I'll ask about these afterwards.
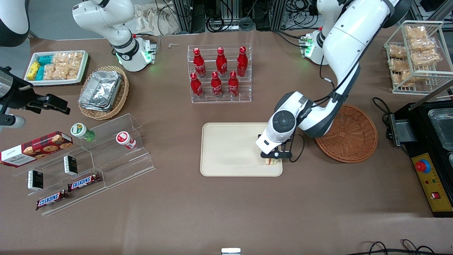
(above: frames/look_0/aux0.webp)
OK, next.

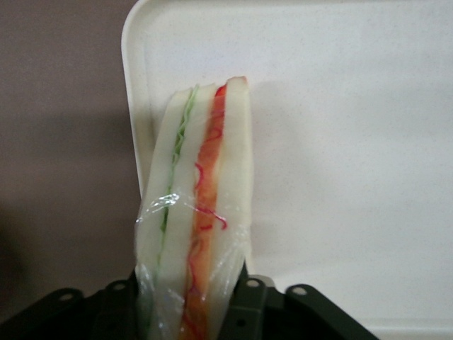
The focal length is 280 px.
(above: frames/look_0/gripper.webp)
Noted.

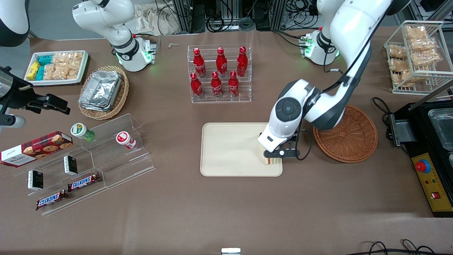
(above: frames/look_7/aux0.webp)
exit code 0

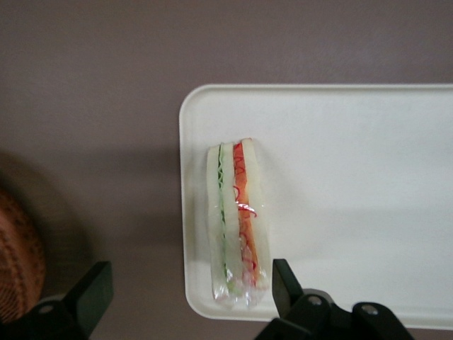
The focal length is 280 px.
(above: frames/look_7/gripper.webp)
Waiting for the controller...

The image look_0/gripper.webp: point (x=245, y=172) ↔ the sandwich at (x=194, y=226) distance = 38 mm
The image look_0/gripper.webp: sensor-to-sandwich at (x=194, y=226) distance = 125 mm
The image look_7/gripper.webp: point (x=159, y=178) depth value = 311 mm
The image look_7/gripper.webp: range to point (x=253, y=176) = 263 mm
